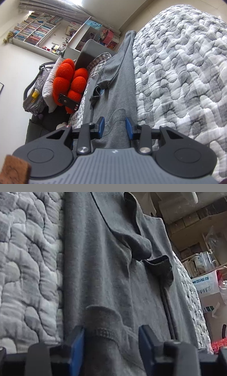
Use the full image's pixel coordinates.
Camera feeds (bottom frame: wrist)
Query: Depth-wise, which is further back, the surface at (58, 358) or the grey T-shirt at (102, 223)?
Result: The grey T-shirt at (102, 223) is farther.
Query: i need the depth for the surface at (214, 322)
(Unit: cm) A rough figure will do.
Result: Estimated at 202 centimetres.
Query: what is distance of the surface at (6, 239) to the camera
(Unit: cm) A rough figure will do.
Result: It's roughly 15 centimetres from the lens.
